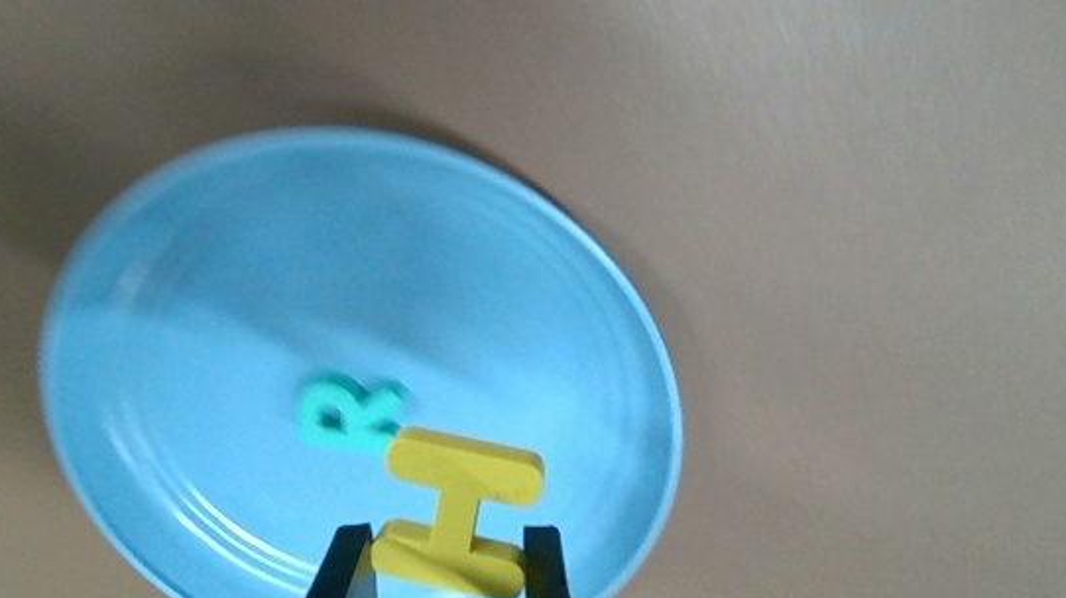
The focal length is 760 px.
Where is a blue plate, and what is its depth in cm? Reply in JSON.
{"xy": [282, 262], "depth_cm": 23.2}
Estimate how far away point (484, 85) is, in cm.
21.2
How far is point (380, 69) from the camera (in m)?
0.212
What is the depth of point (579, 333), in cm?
23.7
